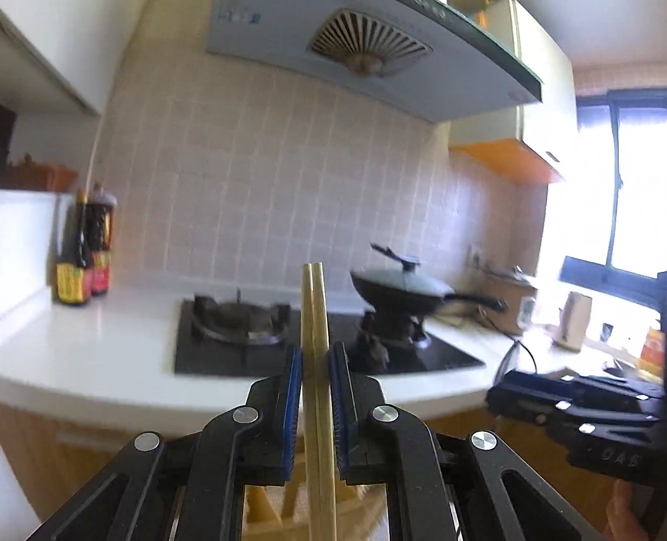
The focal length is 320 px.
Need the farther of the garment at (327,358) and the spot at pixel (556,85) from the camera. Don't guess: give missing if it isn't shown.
missing
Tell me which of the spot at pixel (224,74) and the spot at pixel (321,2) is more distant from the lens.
The spot at pixel (224,74).
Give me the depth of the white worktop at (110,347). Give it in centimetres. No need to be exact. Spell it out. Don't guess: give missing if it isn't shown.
Forty-four centimetres.
